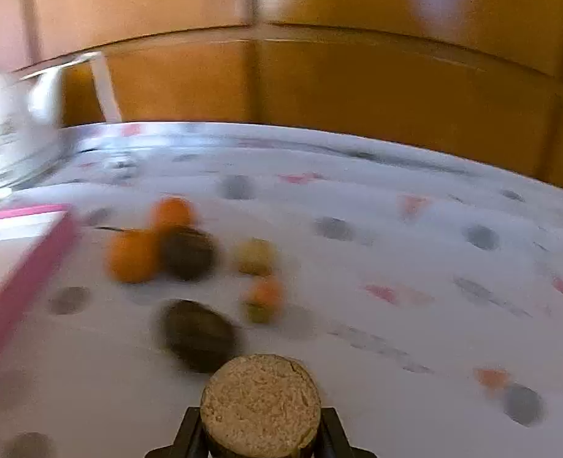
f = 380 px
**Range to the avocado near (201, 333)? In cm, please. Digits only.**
18.4

